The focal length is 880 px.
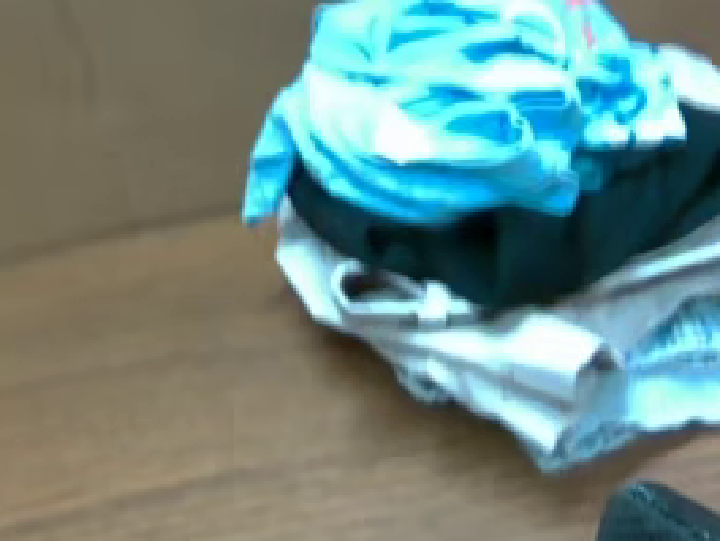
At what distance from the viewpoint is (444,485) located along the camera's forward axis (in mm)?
437

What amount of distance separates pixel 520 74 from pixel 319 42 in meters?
0.11

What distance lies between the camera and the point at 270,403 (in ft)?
1.63

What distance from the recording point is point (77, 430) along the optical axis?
0.49 metres

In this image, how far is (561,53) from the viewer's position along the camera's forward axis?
0.44 meters

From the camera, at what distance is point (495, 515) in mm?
420

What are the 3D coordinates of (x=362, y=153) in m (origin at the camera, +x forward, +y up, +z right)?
(0.415, 0.055, 0.000)

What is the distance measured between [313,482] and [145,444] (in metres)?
0.10

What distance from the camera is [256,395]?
503 mm

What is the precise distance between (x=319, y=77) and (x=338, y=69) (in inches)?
0.48

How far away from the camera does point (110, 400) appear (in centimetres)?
51.3

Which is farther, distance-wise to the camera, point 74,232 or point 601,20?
point 74,232

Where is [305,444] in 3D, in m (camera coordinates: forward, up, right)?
(0.467, -0.089, -0.030)

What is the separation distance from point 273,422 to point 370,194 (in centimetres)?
14.1

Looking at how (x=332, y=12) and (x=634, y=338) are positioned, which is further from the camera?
(x=332, y=12)

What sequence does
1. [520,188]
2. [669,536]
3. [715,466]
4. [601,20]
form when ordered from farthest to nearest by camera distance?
[601,20]
[715,466]
[520,188]
[669,536]

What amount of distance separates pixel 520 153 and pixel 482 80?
0.215ft

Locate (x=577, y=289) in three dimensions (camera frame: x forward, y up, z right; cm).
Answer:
(40.9, -0.7, 9.1)

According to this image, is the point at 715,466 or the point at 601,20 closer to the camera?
the point at 715,466

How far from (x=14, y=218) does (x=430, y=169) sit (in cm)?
38.0

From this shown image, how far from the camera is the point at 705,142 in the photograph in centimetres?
42.6

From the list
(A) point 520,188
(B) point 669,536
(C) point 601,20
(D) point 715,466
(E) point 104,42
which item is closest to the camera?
(B) point 669,536

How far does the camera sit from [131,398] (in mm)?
513
